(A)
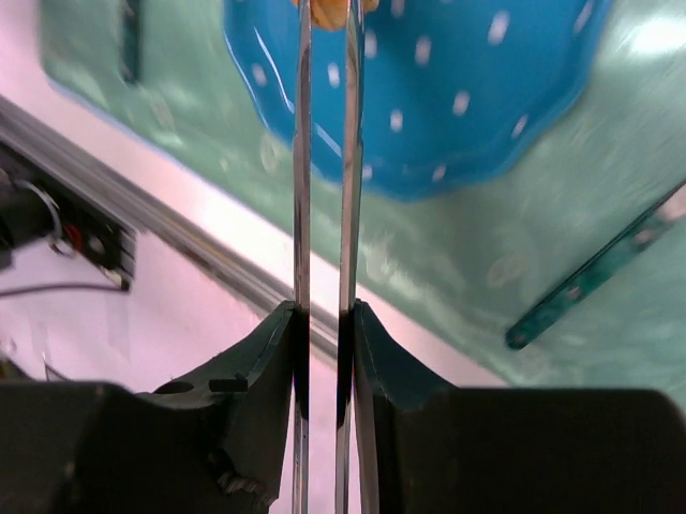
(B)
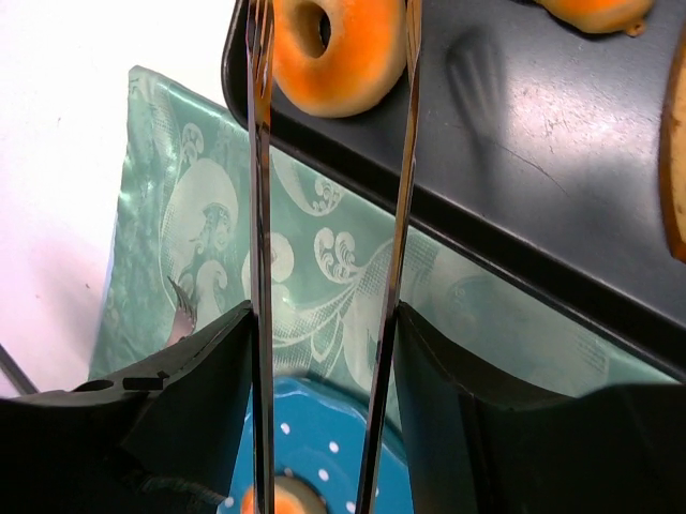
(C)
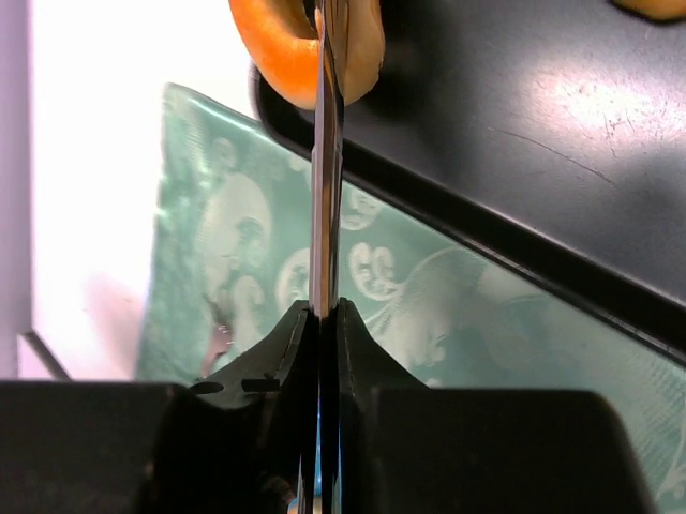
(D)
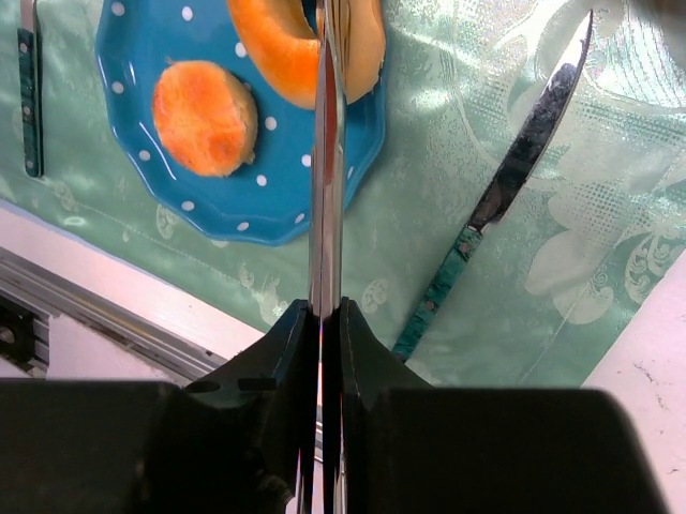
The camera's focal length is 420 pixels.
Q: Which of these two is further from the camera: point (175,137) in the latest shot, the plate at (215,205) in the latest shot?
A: The plate at (215,205) in the latest shot
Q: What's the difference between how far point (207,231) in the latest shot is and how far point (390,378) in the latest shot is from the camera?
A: 0.214 metres
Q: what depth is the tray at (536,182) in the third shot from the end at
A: 0.201 metres
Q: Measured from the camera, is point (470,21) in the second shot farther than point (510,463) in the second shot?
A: Yes
